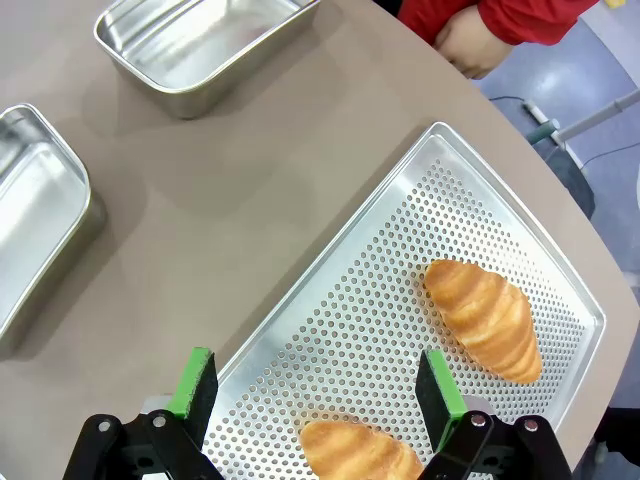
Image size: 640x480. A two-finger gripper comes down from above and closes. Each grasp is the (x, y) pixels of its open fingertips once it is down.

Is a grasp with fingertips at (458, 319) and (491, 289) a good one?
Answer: No

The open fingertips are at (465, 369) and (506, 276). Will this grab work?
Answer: Yes

